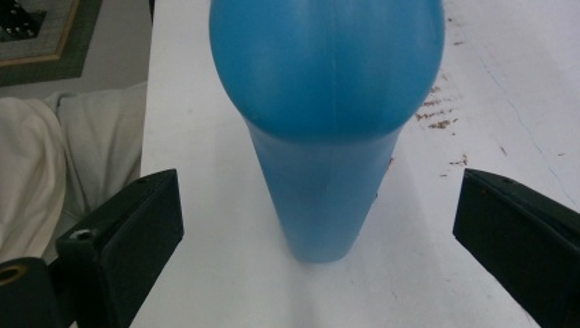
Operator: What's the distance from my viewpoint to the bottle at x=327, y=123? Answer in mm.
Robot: 56 mm
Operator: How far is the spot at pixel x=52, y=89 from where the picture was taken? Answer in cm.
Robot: 113.5 cm
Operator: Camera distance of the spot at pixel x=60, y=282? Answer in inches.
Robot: 2.3 in
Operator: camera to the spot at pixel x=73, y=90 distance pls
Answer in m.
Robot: 1.126 m
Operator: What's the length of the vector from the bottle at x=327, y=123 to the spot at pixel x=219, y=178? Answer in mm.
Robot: 183 mm
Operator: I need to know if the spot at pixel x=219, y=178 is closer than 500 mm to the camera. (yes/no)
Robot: Yes
